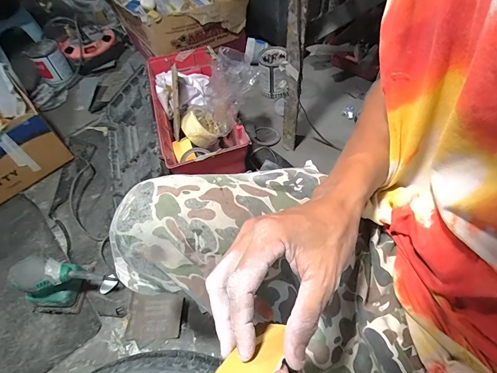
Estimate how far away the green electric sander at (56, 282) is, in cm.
65.3
